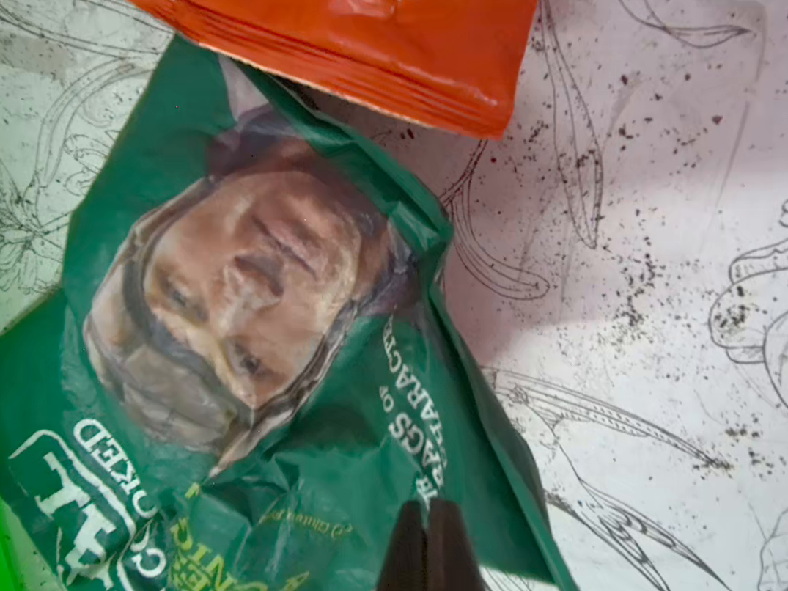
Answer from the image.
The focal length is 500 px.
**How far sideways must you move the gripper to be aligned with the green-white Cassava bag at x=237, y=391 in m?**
left 0.060 m

